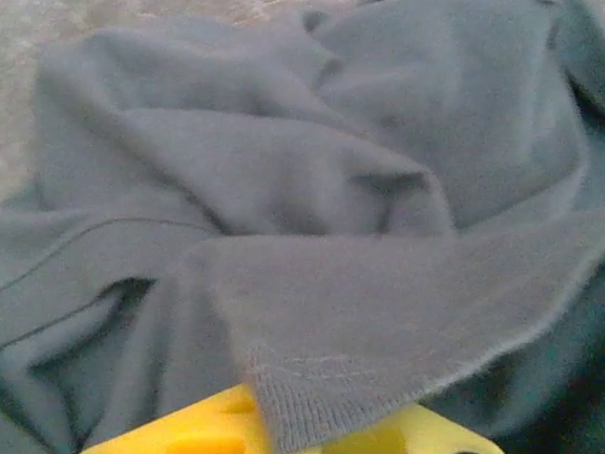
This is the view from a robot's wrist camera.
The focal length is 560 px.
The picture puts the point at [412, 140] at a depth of 26.4 cm.
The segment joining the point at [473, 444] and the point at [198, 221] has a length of 17.1 cm.
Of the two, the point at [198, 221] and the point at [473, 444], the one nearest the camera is the point at [473, 444].
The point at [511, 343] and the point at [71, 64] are 21.3 cm apart.
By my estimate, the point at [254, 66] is 23.2 cm from the camera.
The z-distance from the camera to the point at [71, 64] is 22.8 cm.
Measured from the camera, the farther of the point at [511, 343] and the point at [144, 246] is the point at [144, 246].
